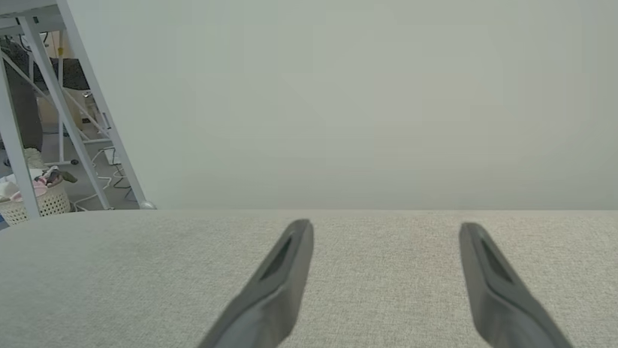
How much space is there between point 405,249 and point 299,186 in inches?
16.12

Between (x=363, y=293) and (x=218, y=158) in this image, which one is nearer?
(x=363, y=293)

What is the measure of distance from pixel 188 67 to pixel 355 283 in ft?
1.868

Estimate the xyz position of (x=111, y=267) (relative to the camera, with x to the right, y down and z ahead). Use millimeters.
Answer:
(-213, 103, 432)

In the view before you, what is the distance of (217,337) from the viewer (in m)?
0.074

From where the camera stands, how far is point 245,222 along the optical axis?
492 millimetres

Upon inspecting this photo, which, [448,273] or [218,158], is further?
[218,158]

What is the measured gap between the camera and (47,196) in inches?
60.99

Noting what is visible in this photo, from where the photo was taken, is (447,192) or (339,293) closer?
(339,293)

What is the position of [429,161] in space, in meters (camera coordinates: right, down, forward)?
(0.210, -0.023, 0.625)

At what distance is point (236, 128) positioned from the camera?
29.62 inches

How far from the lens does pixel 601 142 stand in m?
0.507

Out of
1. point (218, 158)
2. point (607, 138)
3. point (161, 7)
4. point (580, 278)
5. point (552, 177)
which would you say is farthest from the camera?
point (218, 158)

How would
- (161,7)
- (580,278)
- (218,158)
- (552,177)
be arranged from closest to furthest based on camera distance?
1. (580,278)
2. (552,177)
3. (161,7)
4. (218,158)

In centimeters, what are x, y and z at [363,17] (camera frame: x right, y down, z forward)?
(8.5, -24.1, 57.8)

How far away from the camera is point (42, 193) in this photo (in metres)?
1.539

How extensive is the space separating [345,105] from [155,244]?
364mm

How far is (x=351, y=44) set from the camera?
60.2 centimetres

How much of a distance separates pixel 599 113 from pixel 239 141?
0.628m

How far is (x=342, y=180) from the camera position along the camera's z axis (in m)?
0.707

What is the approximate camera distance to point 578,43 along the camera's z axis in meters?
0.473

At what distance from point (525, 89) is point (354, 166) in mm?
315

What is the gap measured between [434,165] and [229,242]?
1.220 feet
